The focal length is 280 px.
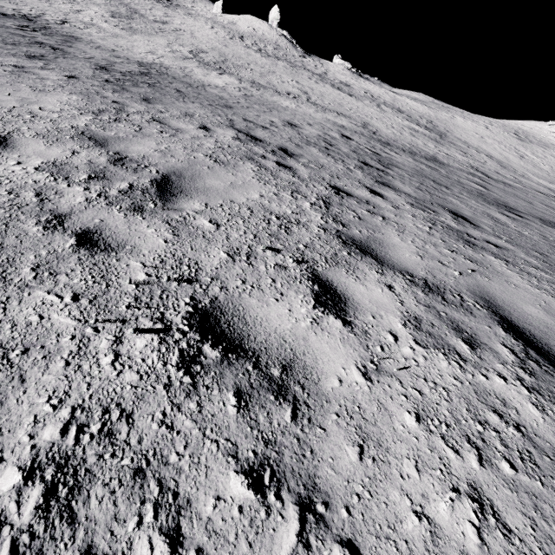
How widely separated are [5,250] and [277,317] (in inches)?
78.1

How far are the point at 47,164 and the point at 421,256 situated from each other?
4539 millimetres

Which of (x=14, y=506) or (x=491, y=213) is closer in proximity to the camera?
(x=14, y=506)

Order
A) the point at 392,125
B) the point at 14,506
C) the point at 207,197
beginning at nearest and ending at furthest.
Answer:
the point at 14,506
the point at 207,197
the point at 392,125

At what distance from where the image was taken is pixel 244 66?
85.5 feet

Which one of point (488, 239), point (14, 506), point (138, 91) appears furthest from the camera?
point (138, 91)

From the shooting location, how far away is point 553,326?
290 cm

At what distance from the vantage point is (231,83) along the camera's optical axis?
1805cm

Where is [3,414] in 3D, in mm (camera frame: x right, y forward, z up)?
(-1195, 1208, -595)

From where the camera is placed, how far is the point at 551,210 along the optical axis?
11.7 m

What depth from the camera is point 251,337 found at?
1.86 meters

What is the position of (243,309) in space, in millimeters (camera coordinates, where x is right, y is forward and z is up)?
(-253, 2053, -234)

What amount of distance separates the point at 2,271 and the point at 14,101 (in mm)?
4649

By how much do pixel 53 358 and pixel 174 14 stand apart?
57.2 metres

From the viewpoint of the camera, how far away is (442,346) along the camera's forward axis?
224 centimetres

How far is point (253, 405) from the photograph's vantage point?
150cm

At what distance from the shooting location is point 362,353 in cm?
199

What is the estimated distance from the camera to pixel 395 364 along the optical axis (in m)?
1.97

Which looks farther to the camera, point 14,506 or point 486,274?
point 486,274

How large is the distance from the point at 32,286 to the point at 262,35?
59458 millimetres

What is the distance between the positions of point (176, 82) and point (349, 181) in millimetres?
11099

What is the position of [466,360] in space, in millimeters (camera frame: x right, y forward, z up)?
(1475, 2170, -648)

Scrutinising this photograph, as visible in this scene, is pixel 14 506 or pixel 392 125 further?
pixel 392 125
